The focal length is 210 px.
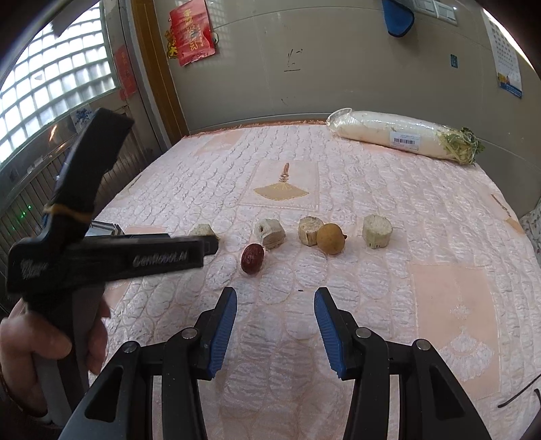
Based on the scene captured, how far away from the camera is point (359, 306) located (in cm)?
14.8

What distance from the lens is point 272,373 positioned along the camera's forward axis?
0.124 meters

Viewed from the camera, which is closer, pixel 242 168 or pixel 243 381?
pixel 243 381

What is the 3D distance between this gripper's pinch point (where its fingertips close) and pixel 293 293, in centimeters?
4.3

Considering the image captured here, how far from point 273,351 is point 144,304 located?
140 mm

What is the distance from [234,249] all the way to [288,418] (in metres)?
0.164

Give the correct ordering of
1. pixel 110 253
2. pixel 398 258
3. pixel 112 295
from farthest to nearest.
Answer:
pixel 112 295 > pixel 398 258 > pixel 110 253

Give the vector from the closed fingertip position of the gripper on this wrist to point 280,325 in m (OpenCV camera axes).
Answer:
(0.006, 0.028, 0.020)

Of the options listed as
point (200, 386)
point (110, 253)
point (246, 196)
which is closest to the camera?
point (110, 253)

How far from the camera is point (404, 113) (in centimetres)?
48.2

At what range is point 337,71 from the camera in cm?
45.9

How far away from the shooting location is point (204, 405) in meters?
0.110

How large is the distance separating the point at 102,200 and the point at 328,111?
770 millimetres

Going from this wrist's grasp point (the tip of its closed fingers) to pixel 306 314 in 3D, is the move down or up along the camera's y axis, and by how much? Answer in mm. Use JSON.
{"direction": "down", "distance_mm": 21}

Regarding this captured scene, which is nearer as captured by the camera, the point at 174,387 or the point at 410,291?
the point at 174,387

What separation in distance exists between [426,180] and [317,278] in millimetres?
244

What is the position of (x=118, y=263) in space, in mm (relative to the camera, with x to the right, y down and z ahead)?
(-74, 11, 80)

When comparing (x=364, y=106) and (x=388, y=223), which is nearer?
(x=388, y=223)

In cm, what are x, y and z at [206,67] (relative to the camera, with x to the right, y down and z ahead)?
(-23.3, -61.4, 52.2)

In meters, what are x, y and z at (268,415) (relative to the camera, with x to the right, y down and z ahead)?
(-0.002, 0.116, 0.102)

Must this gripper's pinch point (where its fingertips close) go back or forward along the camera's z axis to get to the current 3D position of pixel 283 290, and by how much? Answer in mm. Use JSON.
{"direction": "forward", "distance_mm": 41}

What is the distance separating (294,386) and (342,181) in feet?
0.817

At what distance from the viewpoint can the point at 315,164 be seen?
0.313m

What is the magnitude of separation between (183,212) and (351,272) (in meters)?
0.235

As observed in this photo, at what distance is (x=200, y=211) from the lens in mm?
272

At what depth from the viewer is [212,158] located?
1.314ft

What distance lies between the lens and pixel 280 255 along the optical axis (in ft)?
0.652
